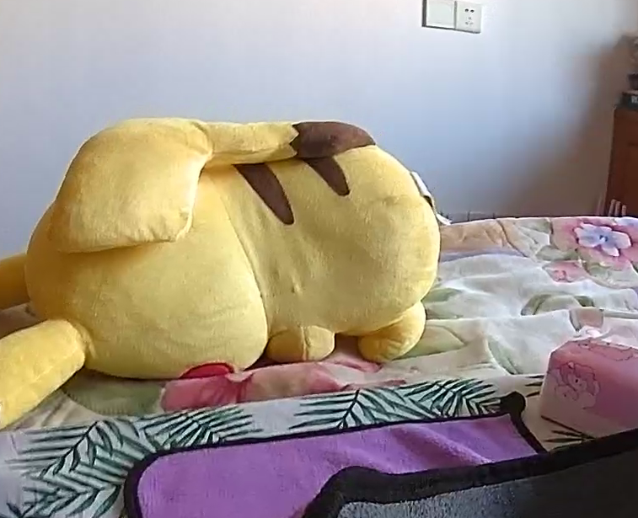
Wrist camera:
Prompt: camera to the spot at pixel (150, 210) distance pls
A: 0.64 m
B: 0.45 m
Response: B: 0.45 m

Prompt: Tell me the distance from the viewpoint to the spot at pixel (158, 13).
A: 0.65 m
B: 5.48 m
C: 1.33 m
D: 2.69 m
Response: C: 1.33 m

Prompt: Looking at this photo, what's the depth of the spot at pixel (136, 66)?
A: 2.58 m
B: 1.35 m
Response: B: 1.35 m

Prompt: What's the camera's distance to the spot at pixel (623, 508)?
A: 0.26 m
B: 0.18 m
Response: B: 0.18 m

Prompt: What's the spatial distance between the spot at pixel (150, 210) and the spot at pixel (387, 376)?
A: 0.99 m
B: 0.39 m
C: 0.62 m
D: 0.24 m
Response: D: 0.24 m

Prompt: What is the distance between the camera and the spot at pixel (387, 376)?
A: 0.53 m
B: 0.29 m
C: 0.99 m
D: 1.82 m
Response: A: 0.53 m

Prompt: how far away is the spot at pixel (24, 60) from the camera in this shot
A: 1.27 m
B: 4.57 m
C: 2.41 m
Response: A: 1.27 m

